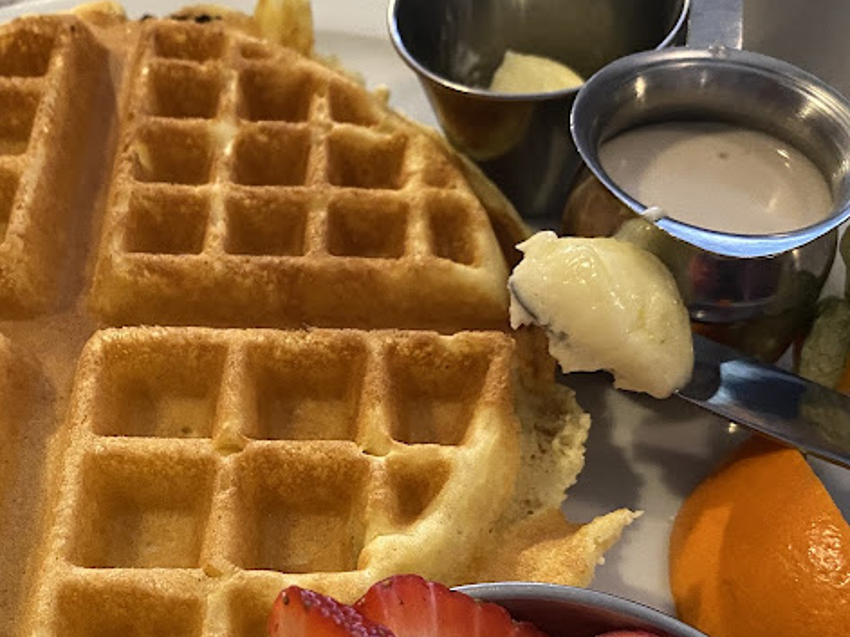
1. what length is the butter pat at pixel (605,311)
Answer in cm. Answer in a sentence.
End to end, the butter pat at pixel (605,311) spans about 3.7 cm.
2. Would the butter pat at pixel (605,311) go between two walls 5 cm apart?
yes
